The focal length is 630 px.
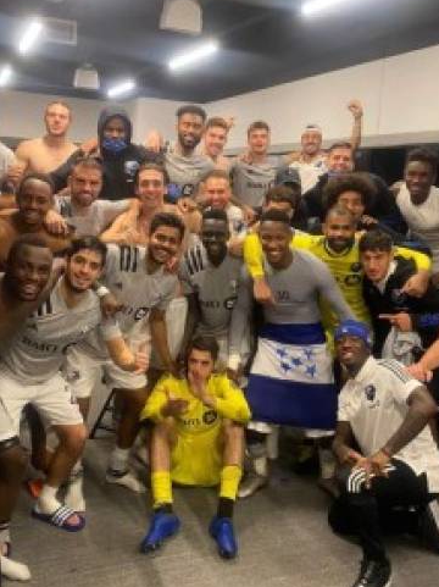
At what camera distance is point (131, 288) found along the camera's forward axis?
3093mm

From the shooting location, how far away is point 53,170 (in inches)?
150

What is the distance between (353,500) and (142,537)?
966 mm

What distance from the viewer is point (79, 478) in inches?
122

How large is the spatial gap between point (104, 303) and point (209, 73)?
28.1 ft

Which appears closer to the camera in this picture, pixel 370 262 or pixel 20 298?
pixel 20 298

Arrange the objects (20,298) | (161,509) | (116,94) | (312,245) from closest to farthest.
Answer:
1. (20,298)
2. (161,509)
3. (312,245)
4. (116,94)

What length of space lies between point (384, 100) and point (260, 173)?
11.2 feet

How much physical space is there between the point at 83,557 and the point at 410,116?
5.94 metres

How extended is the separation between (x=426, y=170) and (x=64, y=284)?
7.69 ft

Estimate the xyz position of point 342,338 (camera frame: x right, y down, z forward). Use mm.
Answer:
(562, 205, 2876)

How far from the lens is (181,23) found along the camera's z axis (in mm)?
6198

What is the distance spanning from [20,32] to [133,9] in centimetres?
244

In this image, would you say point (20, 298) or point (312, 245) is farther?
point (312, 245)

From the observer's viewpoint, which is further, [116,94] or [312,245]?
[116,94]

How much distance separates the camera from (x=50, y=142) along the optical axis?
3.92 metres

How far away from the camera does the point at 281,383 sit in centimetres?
329

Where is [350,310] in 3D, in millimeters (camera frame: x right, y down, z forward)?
(679, 87, 3244)

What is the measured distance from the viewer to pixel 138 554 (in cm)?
276

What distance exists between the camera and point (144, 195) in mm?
3256

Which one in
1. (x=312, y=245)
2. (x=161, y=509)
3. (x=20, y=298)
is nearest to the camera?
(x=20, y=298)

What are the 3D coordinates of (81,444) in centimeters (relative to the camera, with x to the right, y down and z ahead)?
(-63, 68, 288)

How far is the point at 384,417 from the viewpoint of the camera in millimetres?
2850
